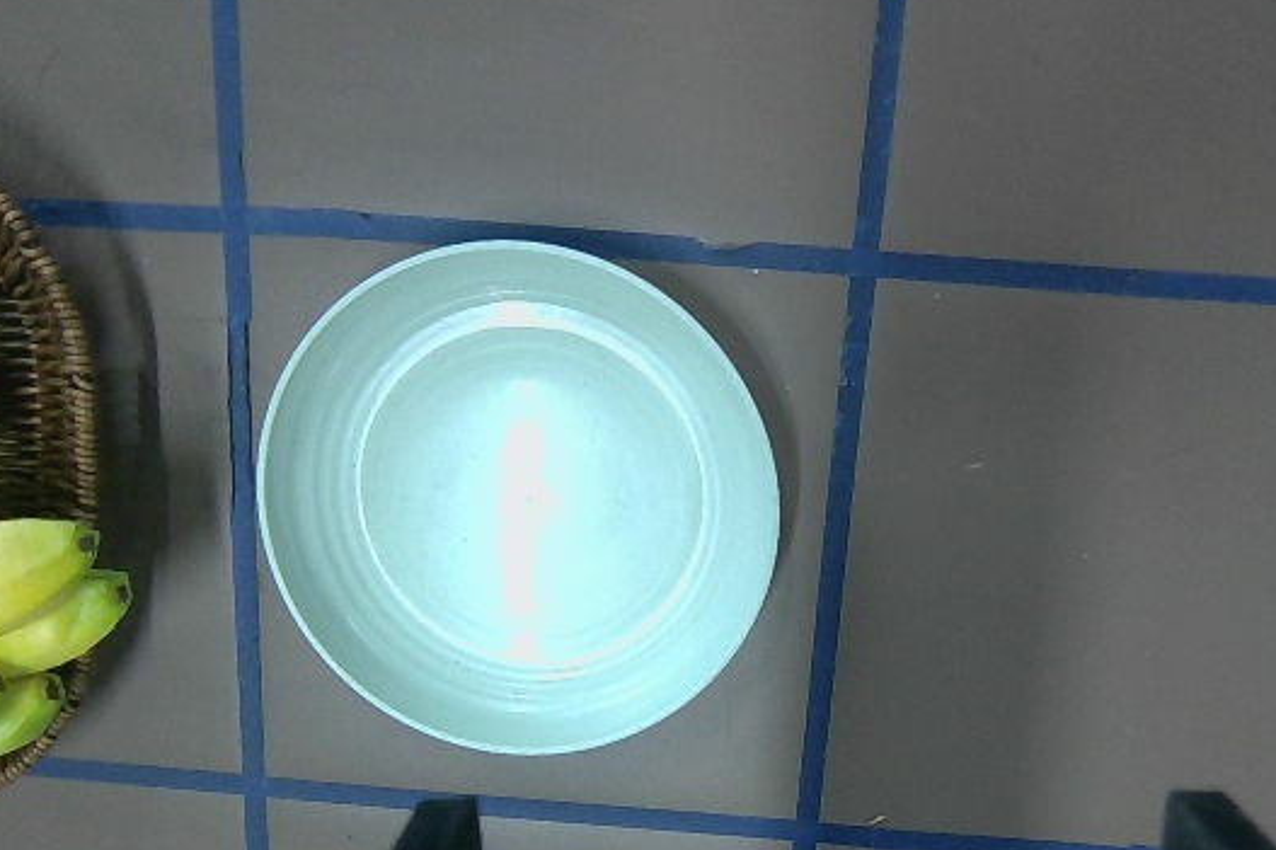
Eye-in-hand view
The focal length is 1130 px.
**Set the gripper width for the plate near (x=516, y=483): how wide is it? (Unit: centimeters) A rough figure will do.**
19cm

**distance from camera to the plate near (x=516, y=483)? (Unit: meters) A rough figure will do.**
0.44m

